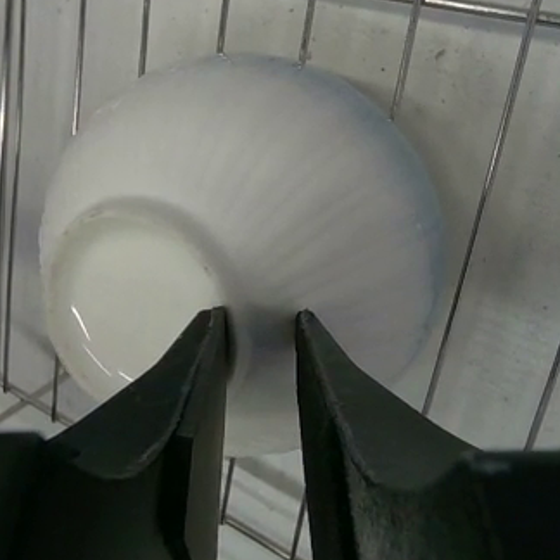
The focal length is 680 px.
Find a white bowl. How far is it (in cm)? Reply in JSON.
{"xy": [246, 185], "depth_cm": 15.0}
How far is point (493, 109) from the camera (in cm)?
19.8
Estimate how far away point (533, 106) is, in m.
0.19
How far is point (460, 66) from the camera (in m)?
0.20
